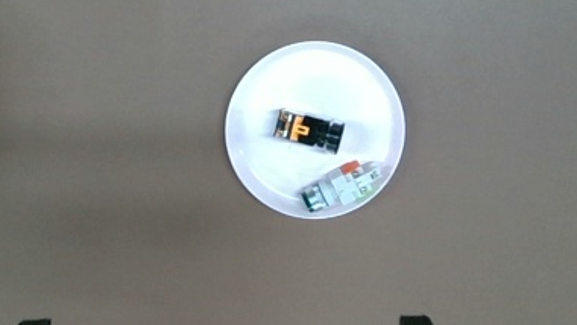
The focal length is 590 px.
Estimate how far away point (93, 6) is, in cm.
61.3
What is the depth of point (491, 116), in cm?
61.8
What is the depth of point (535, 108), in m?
0.616
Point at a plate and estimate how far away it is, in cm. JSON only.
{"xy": [327, 81], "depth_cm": 61.2}
